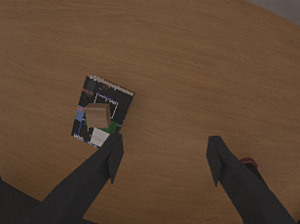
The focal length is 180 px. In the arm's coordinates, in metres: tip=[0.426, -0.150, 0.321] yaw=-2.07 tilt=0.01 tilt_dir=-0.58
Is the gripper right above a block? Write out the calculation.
Block: at (97, 115)
Where the gripper would land: (166, 77)
Gap right in the picture ≈ -0.157 m
Gap up in the picture ≈ -0.079 m
Picture right, in the arm's axes = (cos(yaw), sin(yaw)) = (cos(-2.07), sin(-2.07)) = (-0.479, -0.878)
Picture up, in the arm's axes = (-sin(yaw), cos(yaw)) = (0.878, -0.479)
Move = gap right × picture right + gap up × picture up = -0.157 × (-0.479, -0.878) + (-0.079) × (0.878, -0.479) = (0.006, 0.176) m
Goal = tip + move = (0.426, -0.150) + (0.006, 0.176) = (0.432, 0.026) m
Distance to move = √(0.006² + 0.176²) = 0.176 m
Lined up (within 0.02 m)? 0.176 ≥ 0.02, so no
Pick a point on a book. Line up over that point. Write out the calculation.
Book: at (100, 95)
Where the gripper would land: (166, 77)
Gap right in the picture ≈ -0.157 m
Gap up in the picture ≈ -0.040 m
Picture right, in the arm's axes = (cos(yaw), sin(yaw)) = (cos(-2.07), sin(-2.07)) = (-0.479, -0.878)
Picture up, in the arm's axes = (-sin(yaw), cos(yaw)) = (0.878, -0.479)
Move = gap right × picture right + gap up × picture up = -0.157 × (-0.479, -0.878) + (-0.040) × (0.878, -0.479) = (0.040, 0.157) m
Goal = tip + move = (0.426, -0.150) + (0.040, 0.157) = (0.466, 0.007) m
Distance to move = √(0.040² + 0.157²) = 0.162 m
Lined up before the move (within 0.02 m)? 0.162 ≥ 0.02, so no
